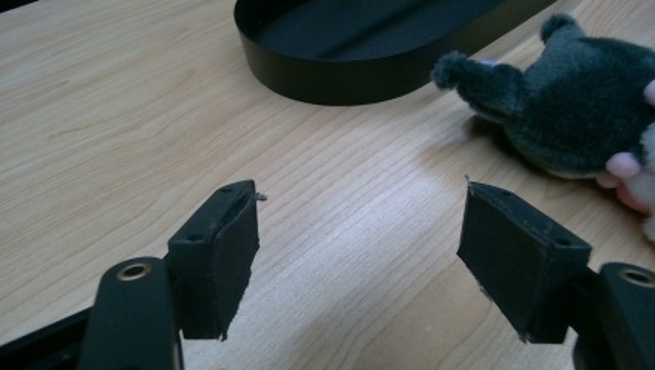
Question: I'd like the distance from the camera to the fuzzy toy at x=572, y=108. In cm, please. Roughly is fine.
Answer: 13 centimeters.

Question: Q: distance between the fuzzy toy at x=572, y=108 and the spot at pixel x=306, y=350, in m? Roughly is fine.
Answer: 0.14 meters.

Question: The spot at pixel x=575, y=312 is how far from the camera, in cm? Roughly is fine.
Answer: 7 centimeters.

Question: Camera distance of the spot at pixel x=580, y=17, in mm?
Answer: 240 millimeters.

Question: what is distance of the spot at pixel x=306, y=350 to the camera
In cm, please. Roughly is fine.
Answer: 12 centimeters.

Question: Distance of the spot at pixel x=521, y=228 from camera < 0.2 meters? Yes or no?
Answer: Yes.

